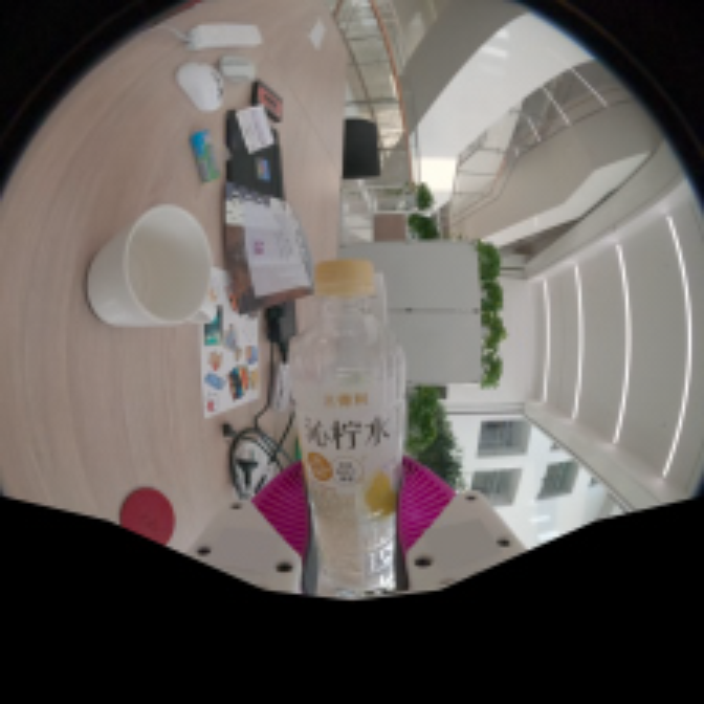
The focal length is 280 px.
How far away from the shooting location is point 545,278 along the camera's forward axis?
655.1 centimetres

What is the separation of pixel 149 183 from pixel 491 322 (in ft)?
10.294

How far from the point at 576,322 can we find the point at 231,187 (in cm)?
805.7

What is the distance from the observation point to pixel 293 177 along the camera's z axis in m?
0.542

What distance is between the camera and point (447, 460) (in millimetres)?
4087

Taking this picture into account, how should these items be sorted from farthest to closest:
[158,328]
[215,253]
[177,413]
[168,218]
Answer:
[215,253]
[177,413]
[158,328]
[168,218]

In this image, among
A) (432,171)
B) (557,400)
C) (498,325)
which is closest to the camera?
(498,325)

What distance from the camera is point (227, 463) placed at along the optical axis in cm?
36.4

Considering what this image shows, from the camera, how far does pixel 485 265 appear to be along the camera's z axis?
2729mm

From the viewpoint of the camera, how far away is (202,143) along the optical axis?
23.3 cm

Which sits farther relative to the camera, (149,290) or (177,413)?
(177,413)

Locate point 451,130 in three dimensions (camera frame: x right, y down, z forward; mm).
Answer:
(1539, -3427, 2988)

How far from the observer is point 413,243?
9.213ft

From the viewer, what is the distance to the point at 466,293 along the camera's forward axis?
272.3 centimetres

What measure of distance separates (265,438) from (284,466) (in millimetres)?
116

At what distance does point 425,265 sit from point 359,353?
2.938 meters

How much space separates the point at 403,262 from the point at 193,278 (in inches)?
113.09

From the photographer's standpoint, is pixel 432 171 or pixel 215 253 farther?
pixel 432 171

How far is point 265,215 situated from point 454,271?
2694 mm

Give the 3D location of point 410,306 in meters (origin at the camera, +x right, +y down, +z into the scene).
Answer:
(0.612, -0.467, 2.833)

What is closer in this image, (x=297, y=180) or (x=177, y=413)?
(x=177, y=413)

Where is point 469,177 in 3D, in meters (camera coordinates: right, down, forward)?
(2.590, -3.808, 4.738)

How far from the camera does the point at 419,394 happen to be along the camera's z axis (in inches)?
111.65
